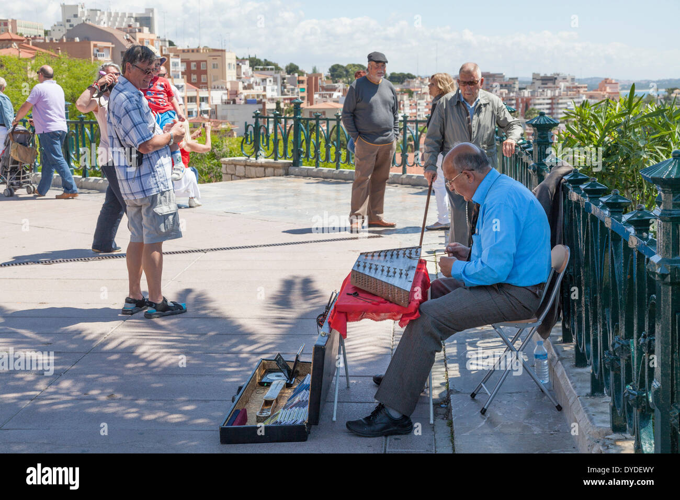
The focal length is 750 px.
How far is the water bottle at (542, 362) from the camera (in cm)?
420.3
